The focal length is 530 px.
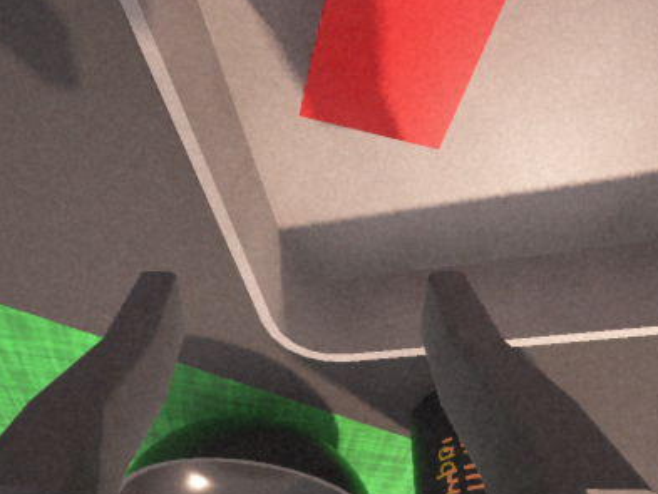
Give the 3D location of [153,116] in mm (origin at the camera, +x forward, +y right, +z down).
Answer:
(169, -57, -42)

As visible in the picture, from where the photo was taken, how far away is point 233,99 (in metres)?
0.16

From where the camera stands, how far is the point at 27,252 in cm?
21.0

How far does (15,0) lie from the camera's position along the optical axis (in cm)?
14.8

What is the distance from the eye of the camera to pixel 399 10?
0.12m

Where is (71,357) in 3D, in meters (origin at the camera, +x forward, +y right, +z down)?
(0.255, -0.129, 0.055)

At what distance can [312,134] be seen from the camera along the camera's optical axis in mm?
168

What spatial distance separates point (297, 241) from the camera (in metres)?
0.20

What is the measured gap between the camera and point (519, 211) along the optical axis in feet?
0.60

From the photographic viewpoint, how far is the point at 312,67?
5.00 inches

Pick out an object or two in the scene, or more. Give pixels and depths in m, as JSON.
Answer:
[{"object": "bowl", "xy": [238, 478], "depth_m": 0.314}, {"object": "tray", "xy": [595, 101], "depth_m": 0.158}]
